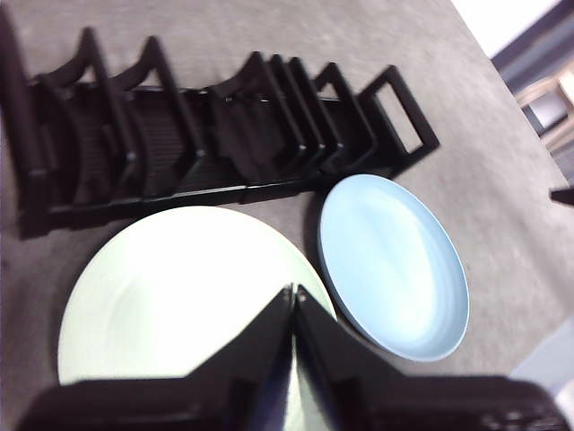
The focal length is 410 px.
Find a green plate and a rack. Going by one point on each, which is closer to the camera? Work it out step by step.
Green plate: at (180, 287), depth ≈ 30.3 cm
Rack: at (207, 135), depth ≈ 38.0 cm
Depths: 30.3 < 38.0
Closer: green plate
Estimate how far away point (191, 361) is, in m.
0.284
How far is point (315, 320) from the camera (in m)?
0.103
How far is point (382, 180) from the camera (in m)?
0.463
